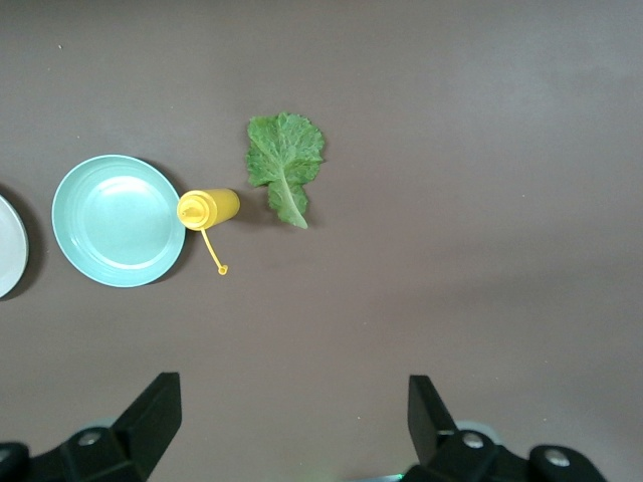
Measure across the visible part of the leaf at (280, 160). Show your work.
Real span ~ 13.9 cm
Opposite edges: (270, 207), (291, 114)
Span in the image = sqrt((291 - 270)**2 + (207 - 114)**2) = 95 px
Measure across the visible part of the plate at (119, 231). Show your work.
Real span ~ 19.7 cm
Opposite edges: (105, 156), (129, 286)
Span in the image = sqrt((129 - 105)**2 + (286 - 156)**2) = 132 px
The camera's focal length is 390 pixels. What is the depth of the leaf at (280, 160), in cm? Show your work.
Depth = focal length * real span / span in the image = 390 * 13.9 / 95 = 57.1 cm
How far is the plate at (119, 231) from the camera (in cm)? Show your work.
Depth = focal length * real span / span in the image = 390 * 19.7 / 132 = 58.2 cm
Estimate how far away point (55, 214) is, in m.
0.570
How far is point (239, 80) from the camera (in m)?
0.563
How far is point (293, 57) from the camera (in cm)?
55.7
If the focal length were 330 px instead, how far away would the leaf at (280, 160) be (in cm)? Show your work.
Depth = focal length * real span / span in the image = 330 * 13.9 / 95 = 48.3 cm
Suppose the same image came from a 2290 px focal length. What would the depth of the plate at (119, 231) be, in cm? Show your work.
Depth = focal length * real span / span in the image = 2290 * 19.7 / 132 = 341.8 cm
